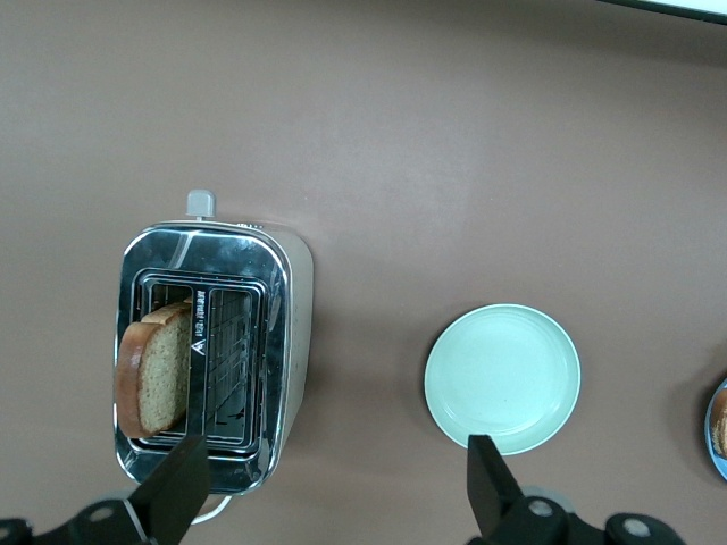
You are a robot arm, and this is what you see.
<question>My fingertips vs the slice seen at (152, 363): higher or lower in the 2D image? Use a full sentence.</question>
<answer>In the 2D image, the fingertips appear lower than the slice seen at (152, 363).</answer>
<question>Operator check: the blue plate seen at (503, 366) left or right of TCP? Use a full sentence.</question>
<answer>For alignment with the blue plate seen at (503, 366), the direction of travel is right.</answer>
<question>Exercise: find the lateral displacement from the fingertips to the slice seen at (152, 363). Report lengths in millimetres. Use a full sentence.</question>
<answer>Lining my fingers up with the slice seen at (152, 363) takes a sideways move of 165 mm to the left.</answer>
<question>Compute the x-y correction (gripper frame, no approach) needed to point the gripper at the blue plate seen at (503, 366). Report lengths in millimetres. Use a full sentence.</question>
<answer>Aligning the claw with the blue plate seen at (503, 366) in the gripper frame takes 187 mm to the right and 88 mm down.</answer>
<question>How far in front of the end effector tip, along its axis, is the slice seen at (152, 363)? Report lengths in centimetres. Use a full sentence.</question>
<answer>The axial distance from the jaws to the slice seen at (152, 363) is 19.1 cm.</answer>
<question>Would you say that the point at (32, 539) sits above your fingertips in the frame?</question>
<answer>No.</answer>
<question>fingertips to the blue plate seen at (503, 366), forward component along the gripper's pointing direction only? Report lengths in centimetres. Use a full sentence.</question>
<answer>The forward distance from the fingertips along the gripper's axis to the blue plate seen at (503, 366) is 39.9 cm.</answer>
